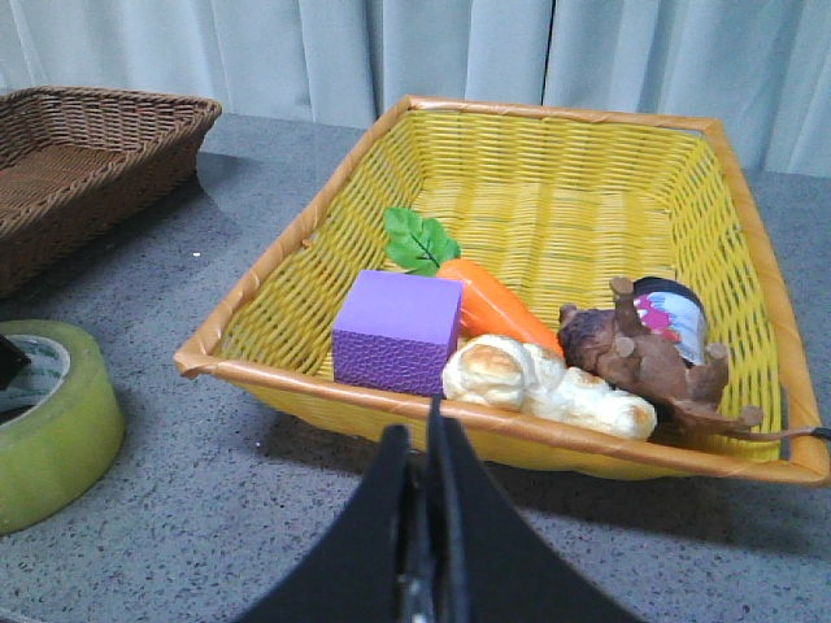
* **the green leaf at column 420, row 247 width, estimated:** 1.6 inches
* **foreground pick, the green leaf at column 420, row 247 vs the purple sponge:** the purple sponge
